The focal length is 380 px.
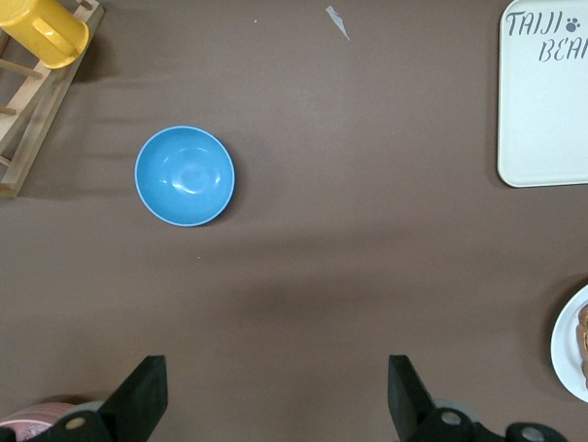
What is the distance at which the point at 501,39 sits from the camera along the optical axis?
0.53 meters

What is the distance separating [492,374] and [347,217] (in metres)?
0.36

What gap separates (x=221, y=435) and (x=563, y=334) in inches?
22.65

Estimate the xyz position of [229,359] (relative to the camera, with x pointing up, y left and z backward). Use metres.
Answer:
(-0.221, 0.102, -0.602)

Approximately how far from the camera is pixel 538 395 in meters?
0.61

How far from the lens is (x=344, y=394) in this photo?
0.61 meters

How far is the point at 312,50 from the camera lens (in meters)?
0.53

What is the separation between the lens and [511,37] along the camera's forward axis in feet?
1.72

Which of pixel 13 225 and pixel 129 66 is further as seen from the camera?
pixel 13 225

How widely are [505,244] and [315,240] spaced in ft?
0.97

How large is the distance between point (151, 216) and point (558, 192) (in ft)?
2.02

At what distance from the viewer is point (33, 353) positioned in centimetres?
60.4

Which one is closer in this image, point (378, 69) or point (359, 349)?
point (378, 69)

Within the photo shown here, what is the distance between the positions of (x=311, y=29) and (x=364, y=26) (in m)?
0.07

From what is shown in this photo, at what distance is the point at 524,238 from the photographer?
56.9 centimetres

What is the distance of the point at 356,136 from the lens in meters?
0.55

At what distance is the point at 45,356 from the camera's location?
0.60 meters

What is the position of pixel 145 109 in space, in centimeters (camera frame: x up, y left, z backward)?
(16.0, 21.4, -54.5)

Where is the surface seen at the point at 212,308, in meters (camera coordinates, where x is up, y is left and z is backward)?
(-0.136, 0.127, -0.589)

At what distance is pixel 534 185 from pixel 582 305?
8.17 inches
